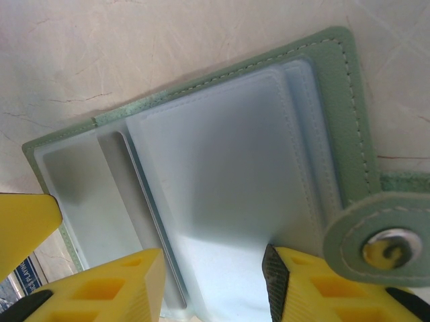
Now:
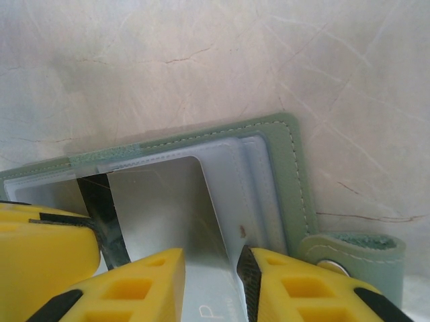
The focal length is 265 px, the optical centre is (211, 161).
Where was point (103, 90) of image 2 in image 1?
[136, 35]
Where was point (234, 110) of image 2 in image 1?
[288, 39]
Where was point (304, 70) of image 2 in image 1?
out of view
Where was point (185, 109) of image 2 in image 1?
[230, 44]
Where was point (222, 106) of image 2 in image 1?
[274, 36]
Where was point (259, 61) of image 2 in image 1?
out of view
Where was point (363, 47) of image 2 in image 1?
out of view
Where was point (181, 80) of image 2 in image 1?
[225, 11]
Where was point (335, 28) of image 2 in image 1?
out of view
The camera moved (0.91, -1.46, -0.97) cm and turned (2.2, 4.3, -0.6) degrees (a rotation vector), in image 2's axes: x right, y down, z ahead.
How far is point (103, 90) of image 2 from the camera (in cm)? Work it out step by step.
Match in image 1: (136, 35)
Lens distortion: small
With the camera's turn undone = (136, 35) rotated by (-2.2, -4.3, 0.6) degrees = (117, 44)
Shift in y = 44 - 90 = -46 px
Pixels from centre = 44 - 161 = -117 px
Depth = (focal length · move down - pixels from centre · move ahead) / shift = (265 · (-1.46) - (-117) · (-0.97)) / (-46) = (-386.9 - 113.49) / (-46) = -500.39 / (-46) = 10.9 cm
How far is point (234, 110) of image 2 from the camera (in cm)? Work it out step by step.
Match in image 1: (288, 39)
Lens distortion: small
With the camera's turn undone = (288, 39) rotated by (-2.2, -4.3, 0.6) degrees = (267, 54)
Shift in y = 54 - 110 = -56 px
Pixels from centre = 54 - 161 = -107 px
Depth = (focal length · move down - pixels from centre · move ahead) / shift = (265 · (-1.46) - (-107) · (-0.97)) / (-56) = (-386.9 - 103.79) / (-56) = -490.69 / (-56) = 8.8 cm
